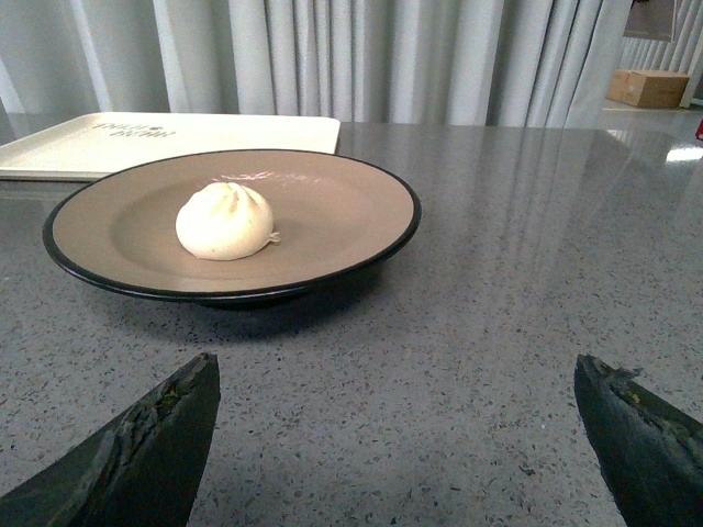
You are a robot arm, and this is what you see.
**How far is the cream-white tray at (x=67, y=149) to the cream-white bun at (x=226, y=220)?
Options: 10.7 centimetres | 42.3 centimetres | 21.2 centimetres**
42.3 centimetres

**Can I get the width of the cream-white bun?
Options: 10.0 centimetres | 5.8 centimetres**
5.8 centimetres

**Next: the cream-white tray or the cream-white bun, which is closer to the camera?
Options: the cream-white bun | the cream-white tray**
the cream-white bun

